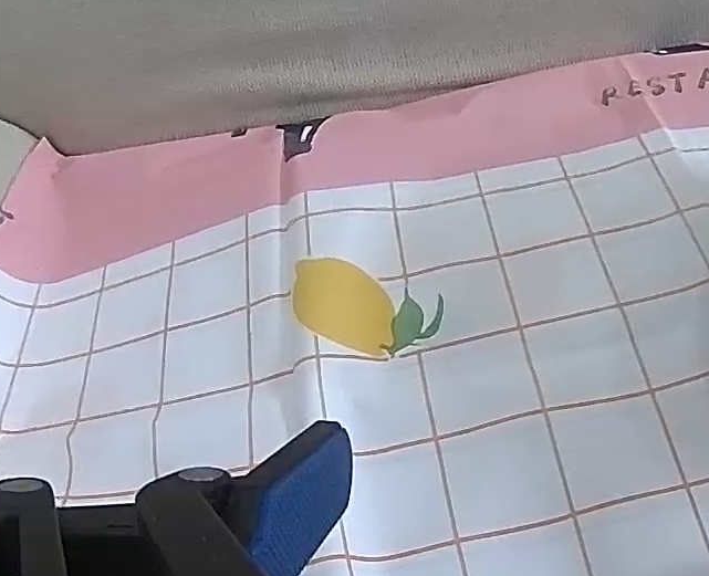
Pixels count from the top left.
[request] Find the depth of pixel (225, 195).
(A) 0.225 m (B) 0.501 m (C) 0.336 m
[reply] B
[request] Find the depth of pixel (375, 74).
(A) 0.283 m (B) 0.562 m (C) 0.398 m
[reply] B
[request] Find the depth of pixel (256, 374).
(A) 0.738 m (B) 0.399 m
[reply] B
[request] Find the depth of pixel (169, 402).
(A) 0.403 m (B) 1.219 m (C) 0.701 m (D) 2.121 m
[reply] A
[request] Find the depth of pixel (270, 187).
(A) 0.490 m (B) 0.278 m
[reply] A
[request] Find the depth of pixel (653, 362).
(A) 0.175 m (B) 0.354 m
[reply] B
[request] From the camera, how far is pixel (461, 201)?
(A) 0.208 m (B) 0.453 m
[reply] B
